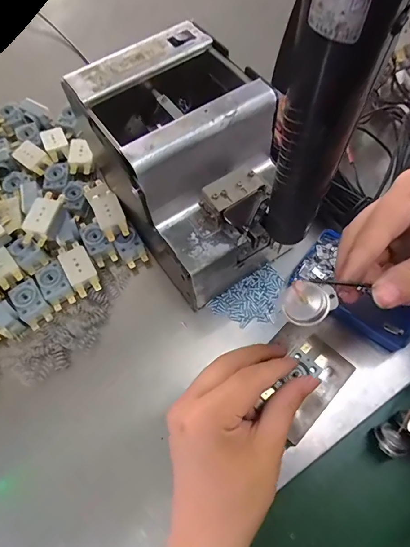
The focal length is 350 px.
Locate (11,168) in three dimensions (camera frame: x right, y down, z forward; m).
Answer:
(-0.233, -0.126, 0.424)

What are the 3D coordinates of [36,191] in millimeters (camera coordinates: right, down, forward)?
(-188, -91, 393)

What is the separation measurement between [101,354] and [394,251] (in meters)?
0.269

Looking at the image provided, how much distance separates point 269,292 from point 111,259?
0.538 ft

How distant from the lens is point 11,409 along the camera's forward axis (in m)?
0.308

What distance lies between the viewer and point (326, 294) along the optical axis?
0.207m

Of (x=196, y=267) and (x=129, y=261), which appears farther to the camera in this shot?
(x=129, y=261)

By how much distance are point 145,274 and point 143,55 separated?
0.197 meters

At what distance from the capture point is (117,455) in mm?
302

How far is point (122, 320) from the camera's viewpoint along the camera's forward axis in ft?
1.180

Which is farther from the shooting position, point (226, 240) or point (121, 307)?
point (121, 307)

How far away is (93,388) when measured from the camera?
12.77 inches

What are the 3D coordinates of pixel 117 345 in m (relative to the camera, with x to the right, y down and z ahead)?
(-0.087, 0.072, 0.351)

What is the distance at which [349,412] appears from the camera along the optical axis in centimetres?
29.1

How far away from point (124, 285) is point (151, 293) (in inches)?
1.17

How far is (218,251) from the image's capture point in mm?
276

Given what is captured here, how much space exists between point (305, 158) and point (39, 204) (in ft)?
0.872

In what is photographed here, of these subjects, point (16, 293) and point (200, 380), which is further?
point (16, 293)

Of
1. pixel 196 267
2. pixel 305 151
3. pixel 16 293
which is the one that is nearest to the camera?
pixel 305 151

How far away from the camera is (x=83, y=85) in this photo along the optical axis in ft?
0.902

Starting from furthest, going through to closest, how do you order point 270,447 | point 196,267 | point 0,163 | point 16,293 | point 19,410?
point 0,163, point 16,293, point 19,410, point 196,267, point 270,447

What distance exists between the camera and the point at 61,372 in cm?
32.1

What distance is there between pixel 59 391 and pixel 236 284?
189mm
